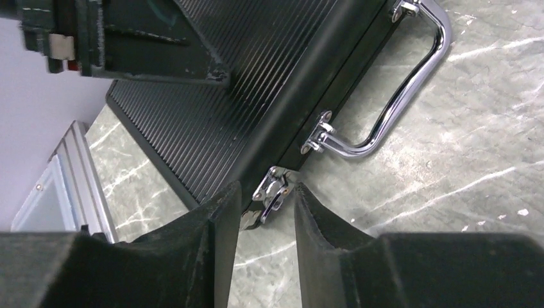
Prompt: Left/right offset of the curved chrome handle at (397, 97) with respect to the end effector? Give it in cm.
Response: Seen from the wrist camera, the curved chrome handle at (397, 97) is offset from the fingertips by 8.7 cm right.

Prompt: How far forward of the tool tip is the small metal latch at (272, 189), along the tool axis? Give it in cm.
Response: In the pointing direction, the distance still to close between the jaws and the small metal latch at (272, 189) is 2.5 cm.

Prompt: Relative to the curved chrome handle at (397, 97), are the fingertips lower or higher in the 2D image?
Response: The fingertips are lower in the 2D image.

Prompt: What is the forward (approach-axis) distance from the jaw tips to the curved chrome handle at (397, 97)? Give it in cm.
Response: Measured along the approach axis, the fingertips are short of the curved chrome handle at (397, 97) by 6.8 cm.

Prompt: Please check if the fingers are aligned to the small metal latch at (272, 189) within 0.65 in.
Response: Nope

